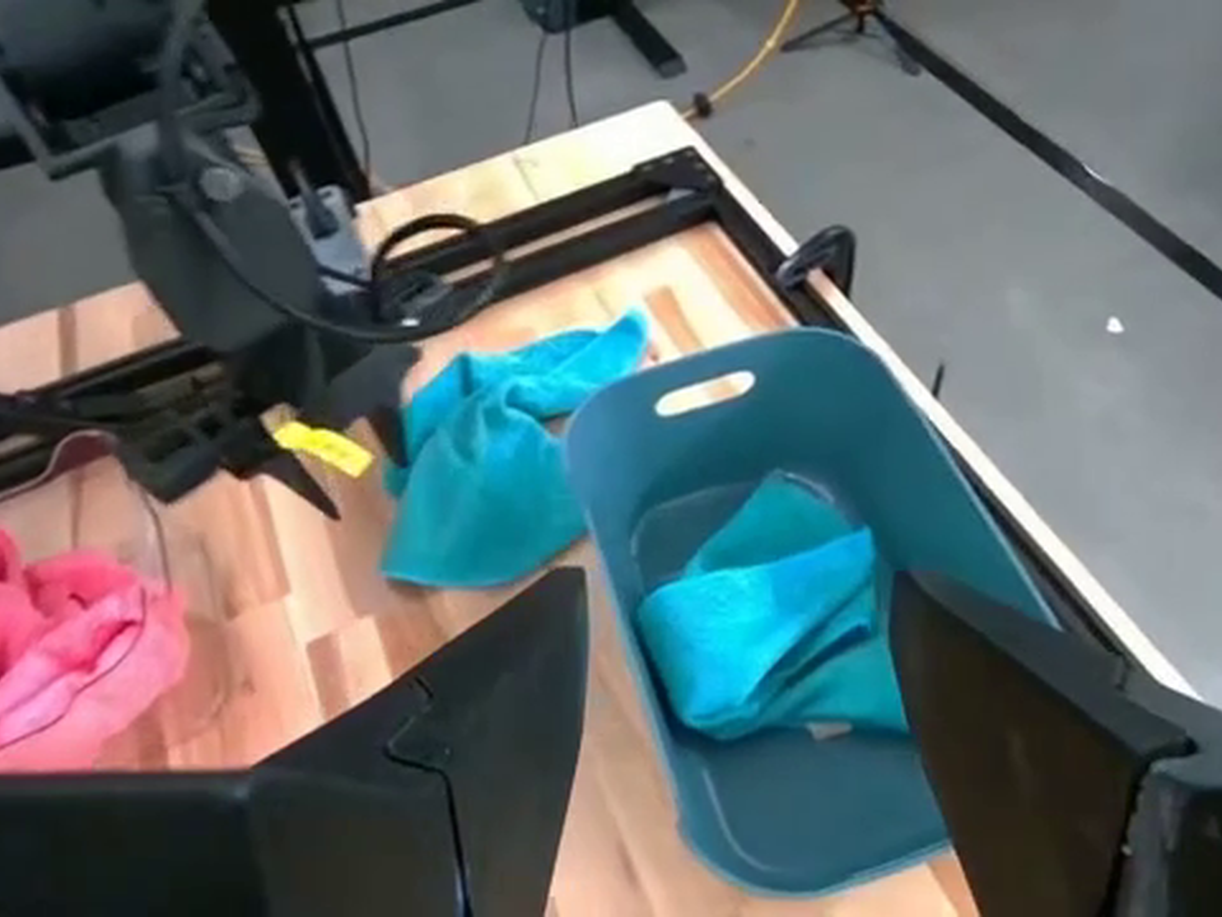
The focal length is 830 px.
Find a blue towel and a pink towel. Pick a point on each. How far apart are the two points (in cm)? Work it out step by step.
Blue towel: at (762, 627), depth ≈ 41.9 cm
Pink towel: at (21, 658), depth ≈ 42.9 cm
Difference in the image plane ≈ 38.7 cm
Depth difference = 42.9 - 41.9 = 1.0 cm
Distance = √(difference in the image plane² + depth difference²) = √(38.7² + 1.0²) = 38.7 cm
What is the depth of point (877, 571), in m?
0.493
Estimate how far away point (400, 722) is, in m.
0.065
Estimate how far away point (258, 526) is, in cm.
56.6
